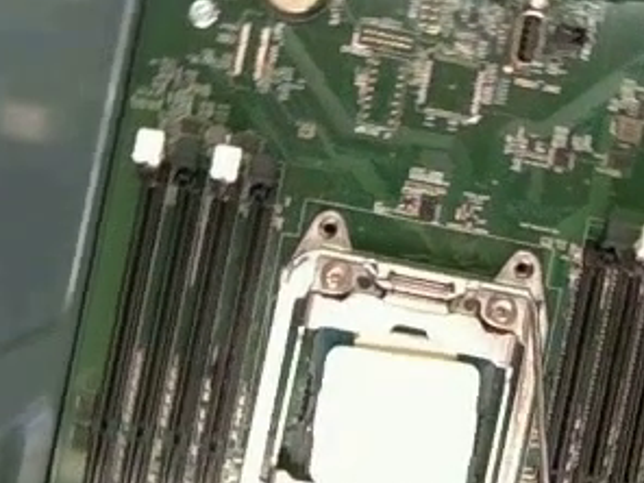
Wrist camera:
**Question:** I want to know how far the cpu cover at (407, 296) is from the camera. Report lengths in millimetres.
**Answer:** 236 millimetres

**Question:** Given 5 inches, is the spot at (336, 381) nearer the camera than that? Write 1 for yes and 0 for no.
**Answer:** 0

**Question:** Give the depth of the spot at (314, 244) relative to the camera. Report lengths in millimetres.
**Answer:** 240 millimetres

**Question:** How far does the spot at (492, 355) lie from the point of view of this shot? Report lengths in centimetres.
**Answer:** 23.5 centimetres

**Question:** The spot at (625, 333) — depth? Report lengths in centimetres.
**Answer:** 23.7 centimetres

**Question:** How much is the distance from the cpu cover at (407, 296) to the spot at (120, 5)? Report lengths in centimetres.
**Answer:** 11.0 centimetres

